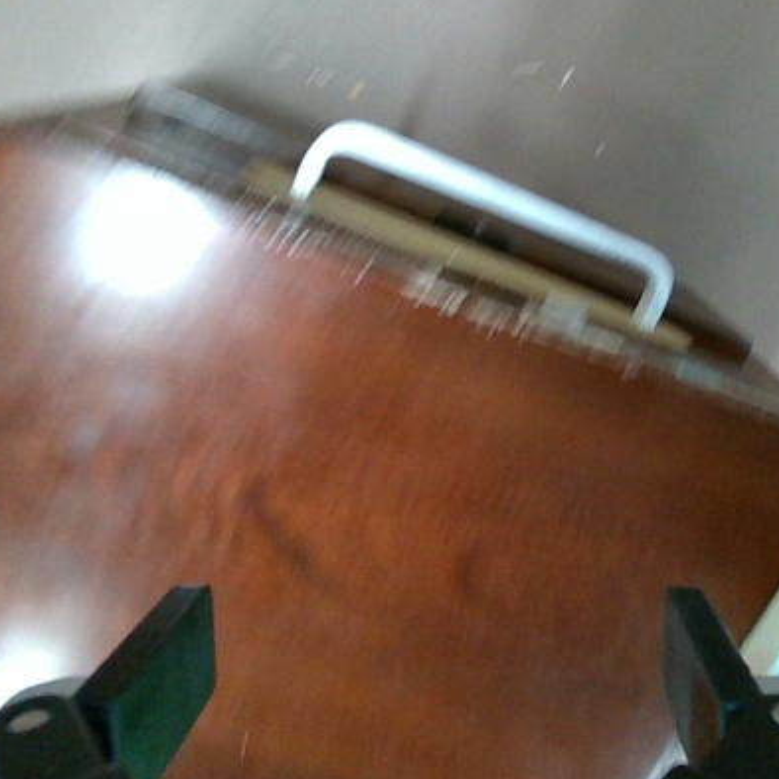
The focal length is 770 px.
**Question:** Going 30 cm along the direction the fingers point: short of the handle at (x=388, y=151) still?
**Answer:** No

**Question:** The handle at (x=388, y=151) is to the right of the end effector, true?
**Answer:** No

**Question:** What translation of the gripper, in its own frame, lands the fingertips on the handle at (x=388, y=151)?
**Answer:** 3.4 cm to the left / 11.9 cm up / 18.3 cm forward

